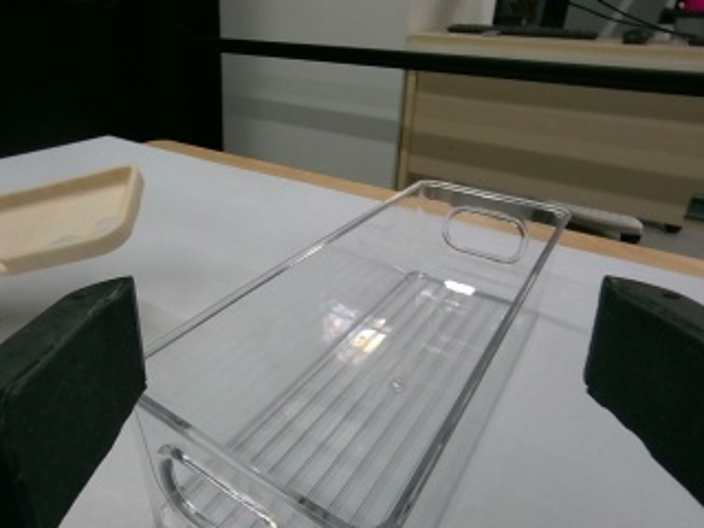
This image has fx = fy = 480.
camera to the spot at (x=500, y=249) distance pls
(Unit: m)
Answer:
0.315
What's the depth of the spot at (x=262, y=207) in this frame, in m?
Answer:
0.474
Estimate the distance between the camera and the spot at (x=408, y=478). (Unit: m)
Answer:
0.206
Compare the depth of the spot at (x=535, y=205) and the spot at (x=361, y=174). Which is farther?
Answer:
spot at (x=361, y=174)
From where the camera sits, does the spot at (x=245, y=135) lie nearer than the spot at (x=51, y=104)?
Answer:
no
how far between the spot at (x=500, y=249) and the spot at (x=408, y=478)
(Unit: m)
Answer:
0.165
